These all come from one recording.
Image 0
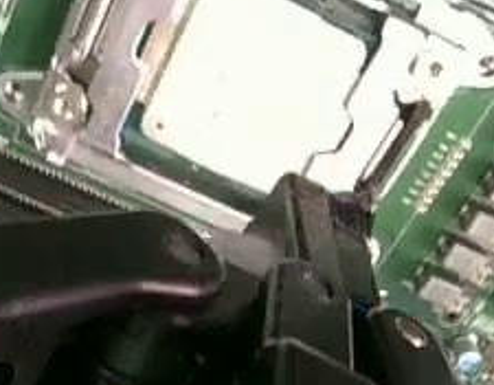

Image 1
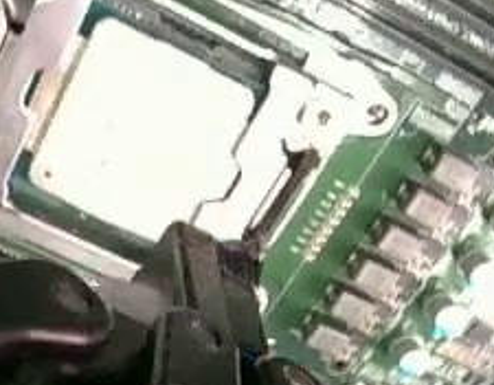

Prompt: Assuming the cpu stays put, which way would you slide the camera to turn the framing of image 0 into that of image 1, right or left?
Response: right

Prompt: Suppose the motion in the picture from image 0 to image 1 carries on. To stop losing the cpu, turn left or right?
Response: left

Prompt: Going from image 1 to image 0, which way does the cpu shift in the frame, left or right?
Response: right

